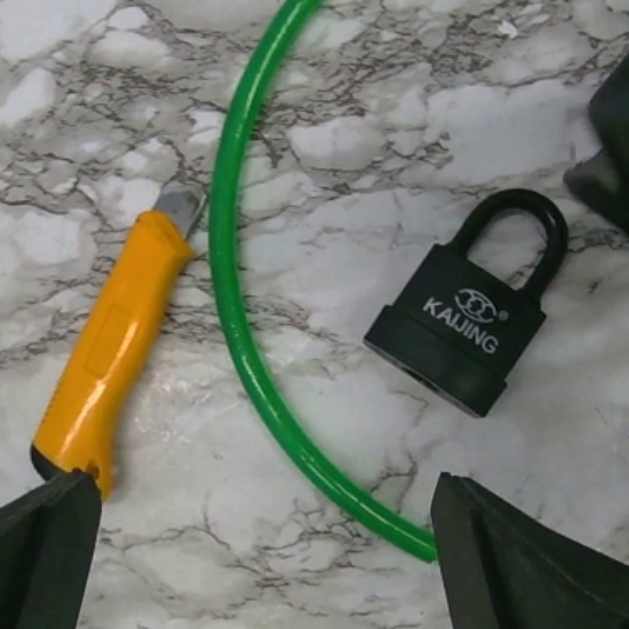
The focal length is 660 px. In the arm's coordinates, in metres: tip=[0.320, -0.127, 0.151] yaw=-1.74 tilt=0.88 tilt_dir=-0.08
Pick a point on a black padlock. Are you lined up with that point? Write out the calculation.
Black padlock: pixel (457, 332)
Where the gripper would land if lowered straight down: (310, 455)
Offset right in the image ≈ 0.059 m
Offset up in the image ≈ 0.048 m
Image right, in the arm's axes = (cos(yaw), sin(yaw)) = (cos(-1.74), sin(-1.74)) = (-0.168, -0.986)
Image up, in the arm's axes = (-sin(yaw), cos(yaw)) = (0.986, -0.168)
Move = offset right * image right + offset up * image up = 0.059 * (-0.168, -0.986) + 0.048 * (0.986, -0.168) = (0.037, -0.066) m
New position = tip + move = (0.320, -0.127) + (0.037, -0.066) = (0.357, -0.193) m
Length of the move = sqrt(0.037^2 + (-0.066)^2) = 0.076 m
Lined up (within 0.02 m)? 0.076 >= 0.02, so no
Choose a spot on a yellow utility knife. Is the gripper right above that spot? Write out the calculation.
Yellow utility knife: pixel (75, 434)
Where the gripper would land if lowered straight down: (310, 455)
Offset right in the image ≈ -0.098 m
Offset up in the image ≈ 0.009 m
Image right, in the arm's axes = (cos(yaw), sin(yaw)) = (cos(-1.74), sin(-1.74)) = (-0.168, -0.986)
Image up, in the arm's axes = (-sin(yaw), cos(yaw)) = (0.986, -0.168)
Move = offset right * image right + offset up * image up = -0.098 * (-0.168, -0.986) + 0.009 * (0.986, -0.168) = (0.025, 0.095) m
New position = tip + move = (0.320, -0.127) + (0.025, 0.095) = (0.345, -0.032) m
Length of the move = sqrt(0.025^2 + 0.095^2) = 0.098 m
Lined up (within 0.02 m)? 0.098 >= 0.02, so no
